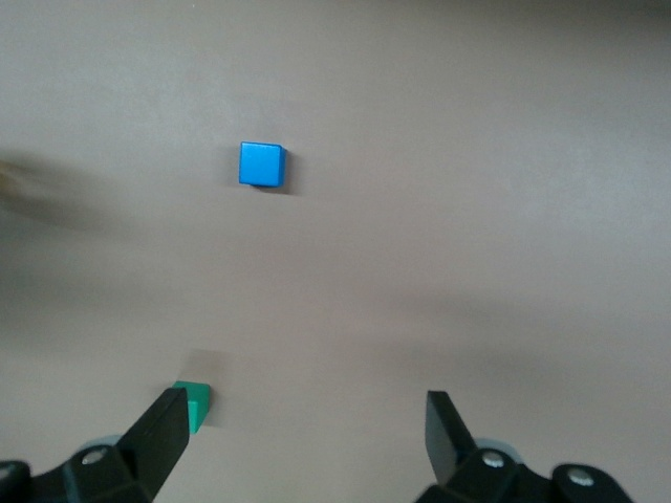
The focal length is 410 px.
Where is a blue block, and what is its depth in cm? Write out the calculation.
Position in the image: (262, 159)
Opposite edges: (239, 162), (284, 166)
Size in the image = √((284 − 239)² + (166 − 162)²) = 45 px
Physical size ≈ 5.4 cm
Depth = focal length × physical size ÷ size in the image = 410 × 5.4 ÷ 45 = 49.2 cm
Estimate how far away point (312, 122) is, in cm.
52.7
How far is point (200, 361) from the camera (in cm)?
58.2
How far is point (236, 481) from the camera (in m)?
0.616
